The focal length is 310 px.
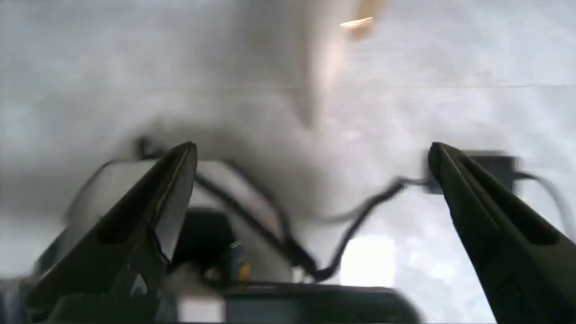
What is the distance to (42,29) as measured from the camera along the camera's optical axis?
0.901 metres

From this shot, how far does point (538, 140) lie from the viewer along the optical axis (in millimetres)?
788

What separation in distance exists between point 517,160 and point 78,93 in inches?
47.56

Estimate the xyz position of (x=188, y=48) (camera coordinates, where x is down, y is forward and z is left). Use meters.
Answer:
(-0.317, 0.868, 0.275)

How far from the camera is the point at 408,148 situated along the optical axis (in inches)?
31.59

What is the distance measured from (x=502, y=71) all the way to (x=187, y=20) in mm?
863

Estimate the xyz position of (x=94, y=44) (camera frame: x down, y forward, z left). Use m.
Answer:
(-0.337, 0.893, 0.554)

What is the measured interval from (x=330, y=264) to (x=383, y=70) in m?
0.526

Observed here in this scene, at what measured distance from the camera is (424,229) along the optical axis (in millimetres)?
787

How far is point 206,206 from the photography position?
58.6 cm

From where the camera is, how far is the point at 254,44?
849 mm

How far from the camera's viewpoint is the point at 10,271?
0.839m

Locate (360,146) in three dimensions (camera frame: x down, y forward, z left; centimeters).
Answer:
(-4.0, 81.3, -19.0)

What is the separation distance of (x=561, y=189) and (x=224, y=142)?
2.853 feet

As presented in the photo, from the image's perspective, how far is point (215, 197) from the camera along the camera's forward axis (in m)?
0.580

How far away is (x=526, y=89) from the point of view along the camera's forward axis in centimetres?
80.0

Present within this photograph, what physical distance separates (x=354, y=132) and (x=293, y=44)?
0.284 m

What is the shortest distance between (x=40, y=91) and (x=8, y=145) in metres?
0.179
